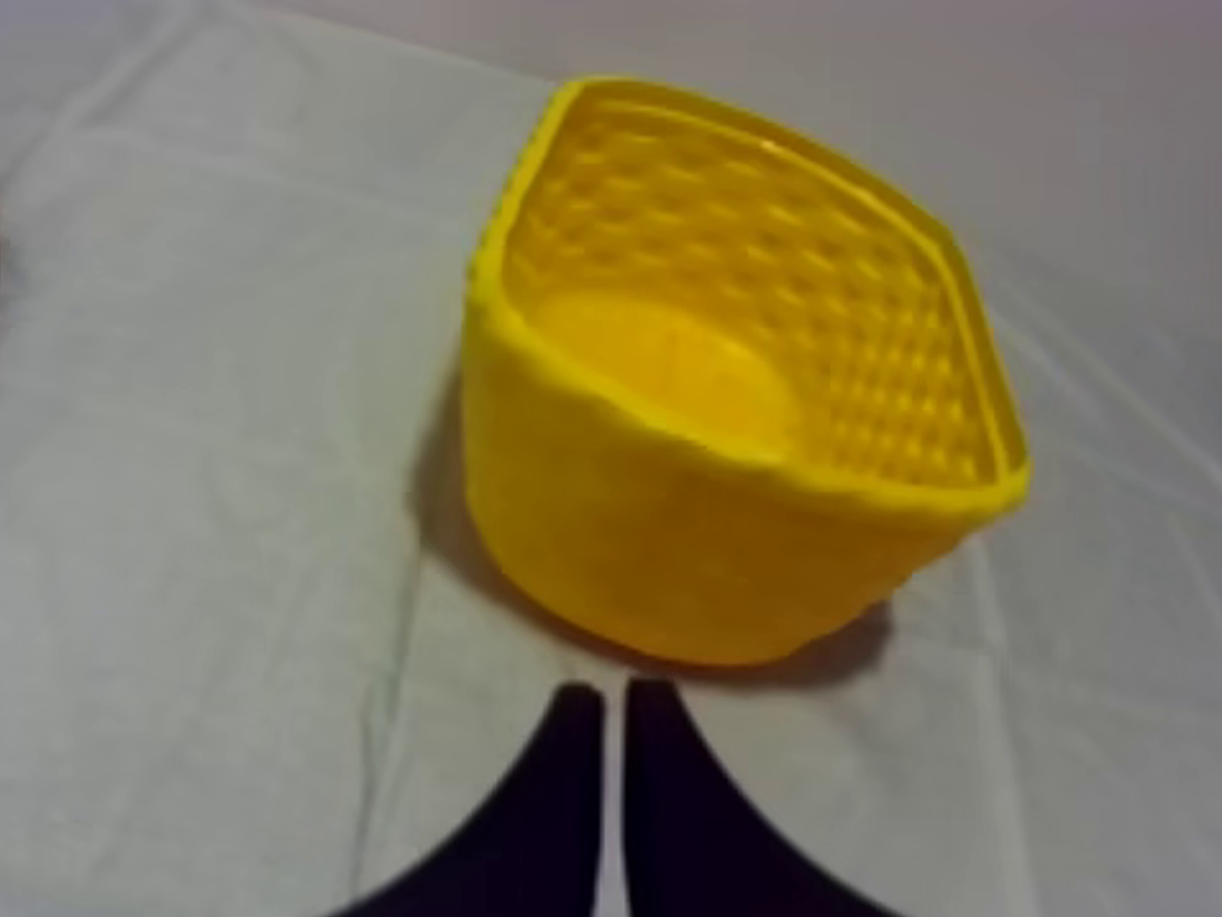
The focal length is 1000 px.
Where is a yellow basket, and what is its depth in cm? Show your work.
Position in the image: (764, 490)
Endpoints: (473, 272), (980, 525)
Apparent size = sqrt((980 - 473)^2 + (525 - 272)^2) = 567 px
Actual size ≈ 15.8 cm
Distance from the camera = focal length * actual size / apparent size = 1000 * 15.8 / 567 = 27.9 cm
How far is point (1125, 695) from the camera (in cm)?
40.2
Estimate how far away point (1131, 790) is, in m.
0.36
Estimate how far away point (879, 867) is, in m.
0.30
